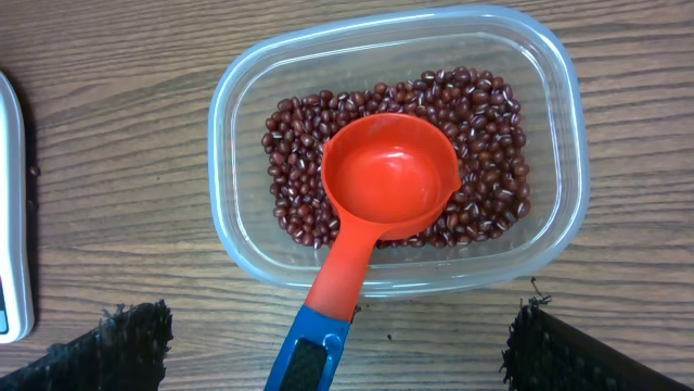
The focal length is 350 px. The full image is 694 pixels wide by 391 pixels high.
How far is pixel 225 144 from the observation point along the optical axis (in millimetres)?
162

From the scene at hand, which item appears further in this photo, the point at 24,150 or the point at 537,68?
the point at 24,150

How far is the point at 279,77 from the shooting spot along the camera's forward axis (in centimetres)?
17.2

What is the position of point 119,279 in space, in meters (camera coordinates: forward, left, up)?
(0.246, 0.158, -0.060)

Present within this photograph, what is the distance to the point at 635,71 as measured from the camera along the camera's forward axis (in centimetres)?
20.1

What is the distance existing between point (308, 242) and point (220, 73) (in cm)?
13.7

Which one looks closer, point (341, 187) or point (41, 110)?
point (341, 187)

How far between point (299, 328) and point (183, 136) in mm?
172

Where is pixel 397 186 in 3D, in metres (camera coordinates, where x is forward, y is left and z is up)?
(0.181, -0.027, 0.004)

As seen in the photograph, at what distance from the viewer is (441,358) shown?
20.9 cm

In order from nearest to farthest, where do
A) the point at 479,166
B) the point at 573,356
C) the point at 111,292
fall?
the point at 573,356, the point at 479,166, the point at 111,292

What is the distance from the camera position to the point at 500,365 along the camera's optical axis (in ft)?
0.668

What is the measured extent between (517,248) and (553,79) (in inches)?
2.76

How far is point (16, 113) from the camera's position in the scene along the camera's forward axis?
0.824ft

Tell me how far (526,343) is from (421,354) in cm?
13.5

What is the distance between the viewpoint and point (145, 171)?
9.74 inches

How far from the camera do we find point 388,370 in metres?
0.214

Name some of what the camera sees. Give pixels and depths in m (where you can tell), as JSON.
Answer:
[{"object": "clear rectangular plastic tub", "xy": [572, 163]}, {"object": "blue handle", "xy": [307, 350], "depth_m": 0.130}]
